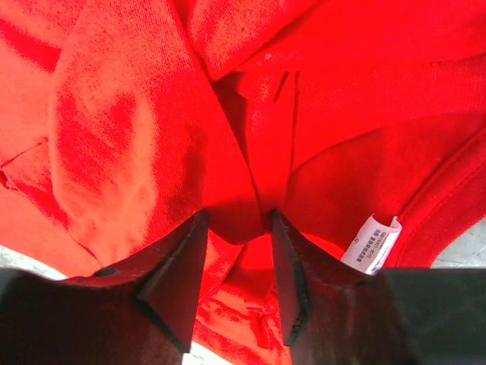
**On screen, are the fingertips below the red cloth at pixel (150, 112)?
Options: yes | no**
yes

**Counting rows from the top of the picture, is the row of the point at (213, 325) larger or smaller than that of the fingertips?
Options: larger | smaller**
larger

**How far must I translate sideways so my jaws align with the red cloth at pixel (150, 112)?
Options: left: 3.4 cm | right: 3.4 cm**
left: 3.4 cm

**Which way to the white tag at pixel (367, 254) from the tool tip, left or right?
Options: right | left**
right

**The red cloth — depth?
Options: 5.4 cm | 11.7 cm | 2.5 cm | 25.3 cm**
11.7 cm

